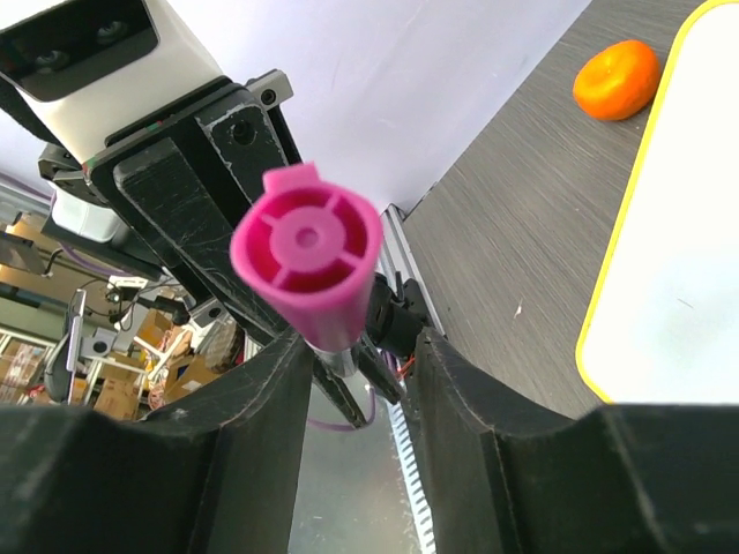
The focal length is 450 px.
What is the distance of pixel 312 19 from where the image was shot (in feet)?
2.080

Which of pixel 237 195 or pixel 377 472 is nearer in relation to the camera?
pixel 237 195

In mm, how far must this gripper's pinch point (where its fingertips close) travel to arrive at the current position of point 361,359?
21

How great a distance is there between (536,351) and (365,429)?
0.931 ft

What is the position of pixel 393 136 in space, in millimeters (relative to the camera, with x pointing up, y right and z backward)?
(235, 37, -760)

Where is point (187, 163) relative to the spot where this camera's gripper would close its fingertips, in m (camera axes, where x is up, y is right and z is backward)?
(0.058, -0.061, -0.008)

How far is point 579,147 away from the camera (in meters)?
0.520

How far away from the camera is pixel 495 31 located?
67.5cm

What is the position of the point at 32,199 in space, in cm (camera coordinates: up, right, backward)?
(12.2, -53.4, -70.5)

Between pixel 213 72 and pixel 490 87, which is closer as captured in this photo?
pixel 213 72

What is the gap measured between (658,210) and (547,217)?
0.231m

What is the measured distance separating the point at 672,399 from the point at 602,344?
0.066 metres

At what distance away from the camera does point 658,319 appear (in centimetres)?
29.6

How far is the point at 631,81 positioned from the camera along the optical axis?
44.0 cm

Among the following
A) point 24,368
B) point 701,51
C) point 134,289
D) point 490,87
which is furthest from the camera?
point 24,368

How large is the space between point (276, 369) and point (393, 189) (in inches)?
29.62

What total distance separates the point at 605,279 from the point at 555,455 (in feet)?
1.109

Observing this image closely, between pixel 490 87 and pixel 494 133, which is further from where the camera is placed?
pixel 490 87

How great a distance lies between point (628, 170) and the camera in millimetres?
453

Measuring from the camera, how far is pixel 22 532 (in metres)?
0.029

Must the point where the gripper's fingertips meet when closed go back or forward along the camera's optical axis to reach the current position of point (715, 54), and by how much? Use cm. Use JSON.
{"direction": "forward", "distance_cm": 9.3}

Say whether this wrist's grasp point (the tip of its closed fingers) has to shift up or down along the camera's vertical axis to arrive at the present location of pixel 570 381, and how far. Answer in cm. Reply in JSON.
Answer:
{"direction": "down", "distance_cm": 7.9}

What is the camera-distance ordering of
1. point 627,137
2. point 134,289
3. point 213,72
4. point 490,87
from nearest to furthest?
1. point 213,72
2. point 627,137
3. point 490,87
4. point 134,289

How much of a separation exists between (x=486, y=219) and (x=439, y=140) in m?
0.238

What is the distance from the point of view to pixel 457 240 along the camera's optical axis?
0.635m

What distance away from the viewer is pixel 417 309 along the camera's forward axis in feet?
2.066

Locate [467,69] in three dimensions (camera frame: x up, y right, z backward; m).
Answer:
(0.324, 0.150, -0.705)
